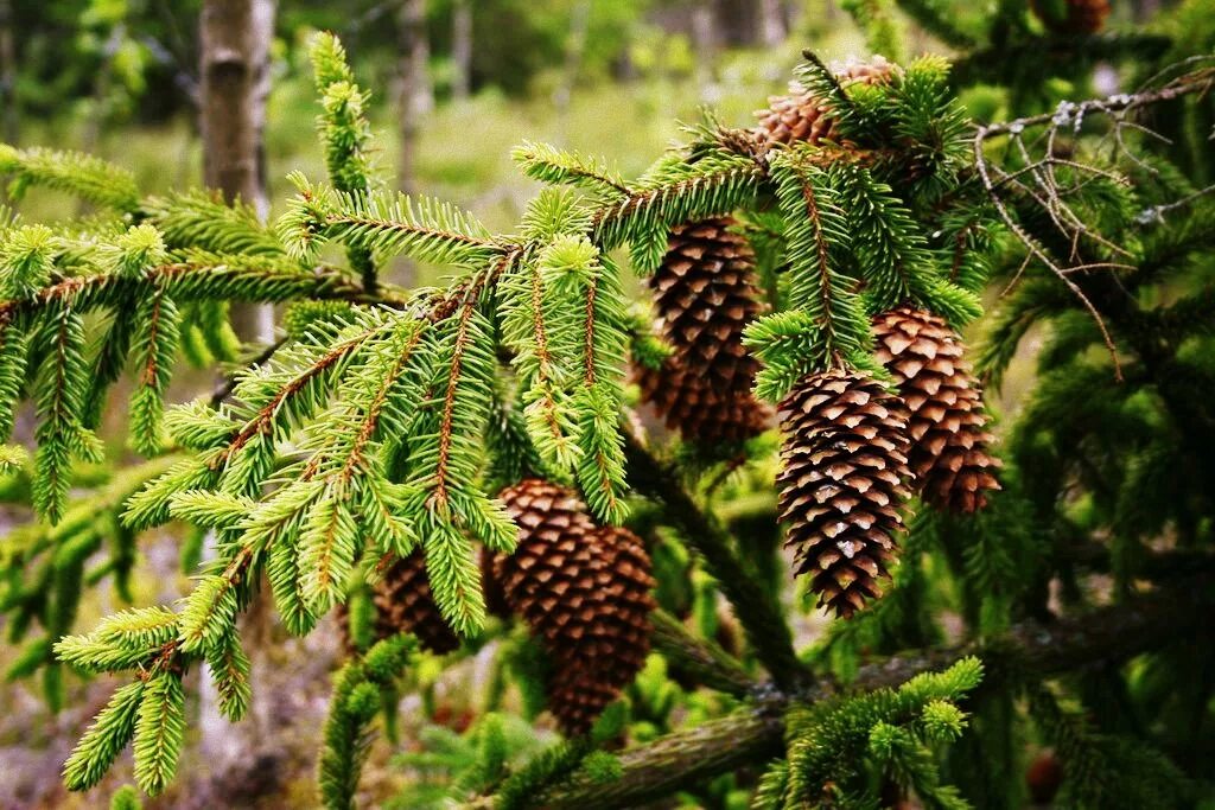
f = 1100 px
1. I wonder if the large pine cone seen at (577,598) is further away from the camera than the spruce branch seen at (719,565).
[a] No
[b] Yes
a
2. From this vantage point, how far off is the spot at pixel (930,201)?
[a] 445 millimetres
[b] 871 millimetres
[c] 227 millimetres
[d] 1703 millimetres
a
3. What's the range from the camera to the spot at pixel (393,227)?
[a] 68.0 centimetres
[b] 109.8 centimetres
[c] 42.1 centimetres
c
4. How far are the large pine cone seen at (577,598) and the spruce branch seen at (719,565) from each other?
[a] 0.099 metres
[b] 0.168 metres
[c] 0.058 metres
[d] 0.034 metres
a
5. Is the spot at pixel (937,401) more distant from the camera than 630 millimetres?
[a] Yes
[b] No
b
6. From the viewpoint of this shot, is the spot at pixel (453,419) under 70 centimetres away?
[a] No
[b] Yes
b
